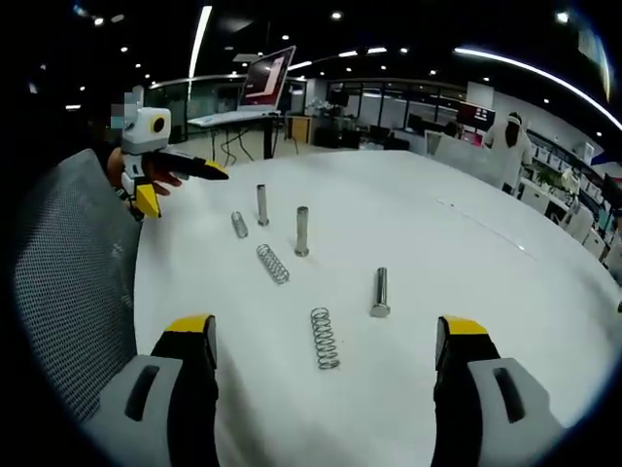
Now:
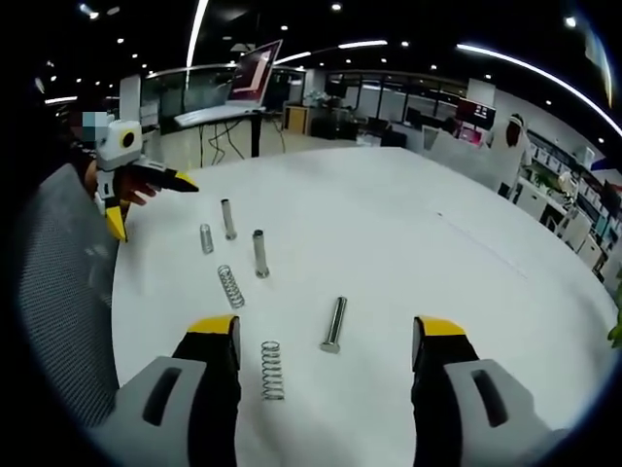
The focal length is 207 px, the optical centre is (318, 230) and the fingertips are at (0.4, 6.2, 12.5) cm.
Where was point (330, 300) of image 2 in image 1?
[371, 272]
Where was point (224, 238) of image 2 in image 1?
[256, 224]
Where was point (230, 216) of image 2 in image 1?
[265, 202]
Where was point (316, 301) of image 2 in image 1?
[357, 273]
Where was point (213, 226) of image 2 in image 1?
[244, 213]
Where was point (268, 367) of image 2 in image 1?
[320, 334]
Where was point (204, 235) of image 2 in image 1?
[237, 222]
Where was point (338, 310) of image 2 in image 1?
[381, 278]
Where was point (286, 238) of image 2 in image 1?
[318, 224]
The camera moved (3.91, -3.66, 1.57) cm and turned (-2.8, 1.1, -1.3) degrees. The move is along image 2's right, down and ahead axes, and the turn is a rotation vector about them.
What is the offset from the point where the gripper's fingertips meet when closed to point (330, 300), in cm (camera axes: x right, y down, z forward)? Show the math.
Same point in image 1: (371, 272)
Lens distortion: small
Without the rotation = (371, 272) rotated by (2.8, -1.1, 1.3) degrees = (366, 263)
Parallax in y = 263 - 300 = -37 px
Pixels from centre = 263 - 230 = 33 px
Depth = (focal length * move down - pixels from centre * move ahead) / parallax = (207 * (-3.66) - 33 * 1.57) / (-37) = (-757.62 - 51.81) / (-37) = -809.43 / (-37) = 21.9 cm
Right of the camera: about 1.4 cm
Down from the camera: about 7.7 cm
Offset = (right, down, depth) - fingertips = (1.4, 7.7, 21.9) - (0.4, 6.2, 12.5) = (1.0, 1.5, 9.4) cm
Between the fingers? no
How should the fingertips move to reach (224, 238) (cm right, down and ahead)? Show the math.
Same point in image 1: (256, 224)
Lens distortion: too large to triangulate
Depth by eye: about 27.2 cm
Right of the camera: about -13.4 cm
Down from the camera: about 1.2 cm
Offset = (right, down, depth) - fingertips = (-13.4, 1.2, 27.2) - (0.4, 6.2, 12.5) = (-13.8, -5.0, 14.7) cm
Between the fingers? no
